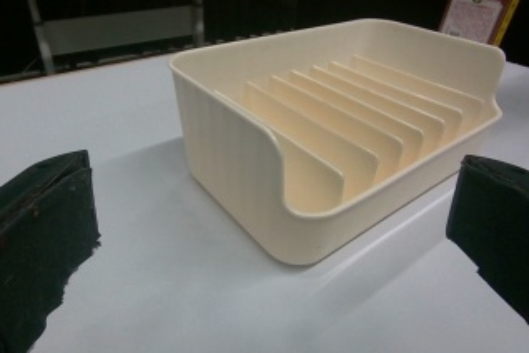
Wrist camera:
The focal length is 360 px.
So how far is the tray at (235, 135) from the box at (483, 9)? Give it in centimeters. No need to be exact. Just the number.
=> 34
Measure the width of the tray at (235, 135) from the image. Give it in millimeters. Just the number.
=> 239
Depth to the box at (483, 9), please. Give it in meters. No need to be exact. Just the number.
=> 0.37
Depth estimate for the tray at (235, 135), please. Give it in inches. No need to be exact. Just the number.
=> 8
